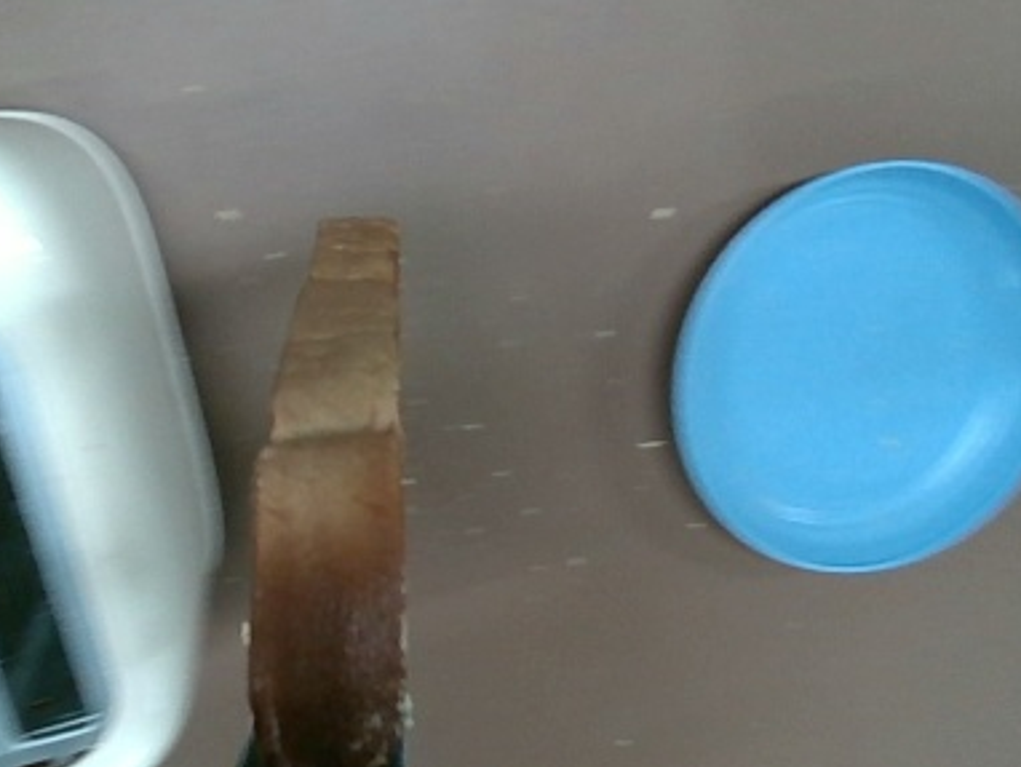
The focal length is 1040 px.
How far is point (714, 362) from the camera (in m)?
0.483
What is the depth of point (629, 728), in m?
0.534
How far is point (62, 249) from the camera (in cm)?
30.3
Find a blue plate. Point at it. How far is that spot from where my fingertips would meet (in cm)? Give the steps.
Where the fingertips would meet: at (329, 739), depth: about 16.4 cm
Blue plate: at (880, 338), depth: about 49.7 cm
Ahead = object depth - fingertip depth = 49.7 - 16.4 = 33.3 cm
Right of the fingertips: about 24.5 cm
Down from the fingertips: about -6.7 cm
Straight-line distance = sqrt(ahead^2 + right^2 + down^2) = sqrt(33.3^2 + 24.5^2 + (-6.7)^2) = 41.9 cm
